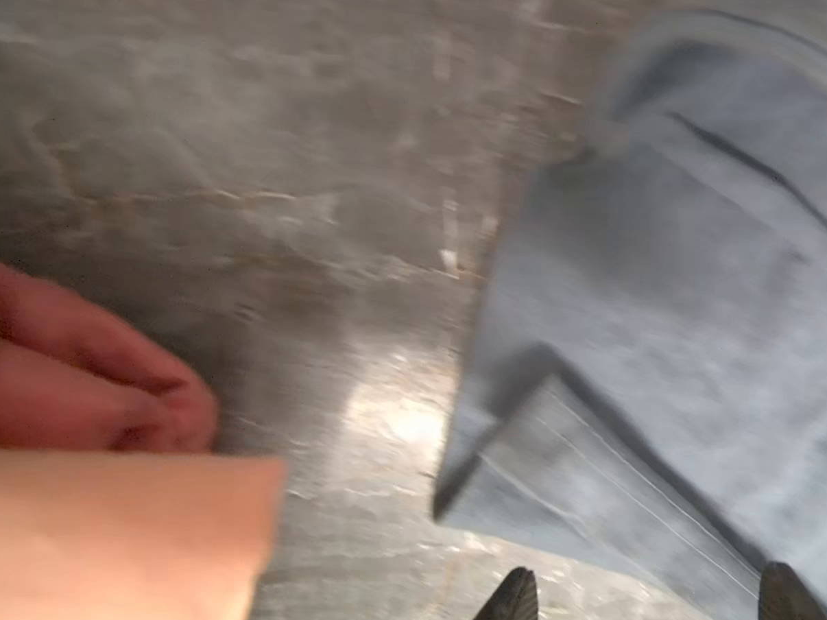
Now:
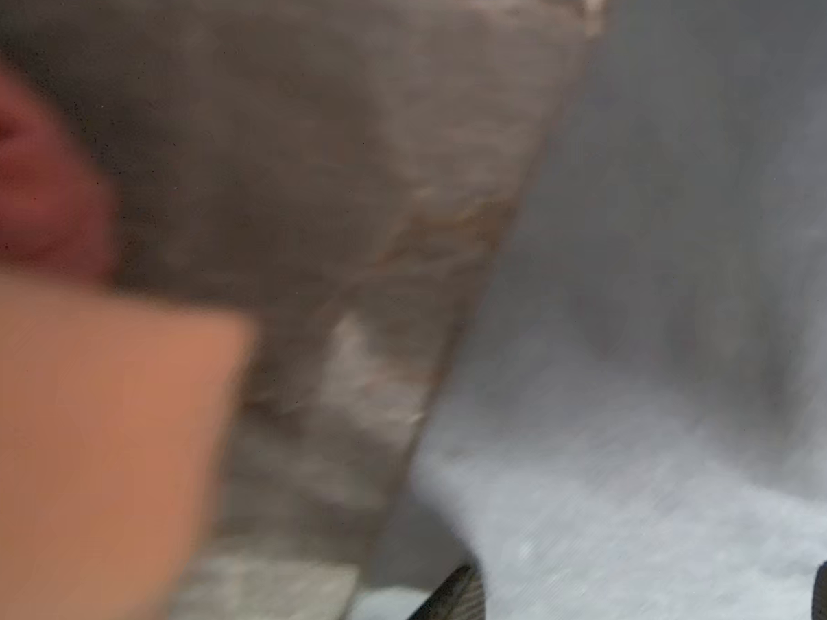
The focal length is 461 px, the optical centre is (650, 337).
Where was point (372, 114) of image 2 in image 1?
[341, 336]
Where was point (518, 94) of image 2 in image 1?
[417, 313]
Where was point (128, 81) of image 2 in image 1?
[223, 344]
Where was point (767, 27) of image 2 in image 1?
[549, 255]
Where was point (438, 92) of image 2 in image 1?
[374, 320]
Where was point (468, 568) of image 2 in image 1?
on the gripper
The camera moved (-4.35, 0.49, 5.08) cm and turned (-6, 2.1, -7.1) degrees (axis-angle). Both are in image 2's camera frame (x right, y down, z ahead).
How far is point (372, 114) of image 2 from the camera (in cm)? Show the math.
Same point in image 1: (341, 336)
Lens distortion: small, but non-square pixels can throw off triangulation
Depth by eye: about 5.8 cm
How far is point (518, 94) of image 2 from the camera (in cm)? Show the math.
Same point in image 1: (417, 313)
Lens distortion: small, but non-square pixels can throw off triangulation
Depth by eye: about 6.1 cm
